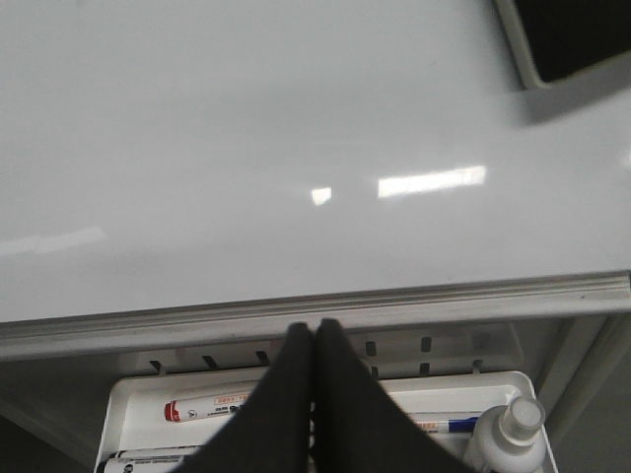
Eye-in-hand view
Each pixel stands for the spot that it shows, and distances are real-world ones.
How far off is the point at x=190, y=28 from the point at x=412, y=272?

~0.151 meters

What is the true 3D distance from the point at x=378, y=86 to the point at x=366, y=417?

~0.172 meters

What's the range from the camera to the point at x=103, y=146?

~0.231 meters

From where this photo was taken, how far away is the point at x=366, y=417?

~0.075 meters

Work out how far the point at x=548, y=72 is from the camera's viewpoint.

~0.190 meters

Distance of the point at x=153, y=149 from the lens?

~0.229 meters

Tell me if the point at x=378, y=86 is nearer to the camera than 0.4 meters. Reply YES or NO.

YES

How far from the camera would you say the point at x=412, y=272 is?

~0.226 meters

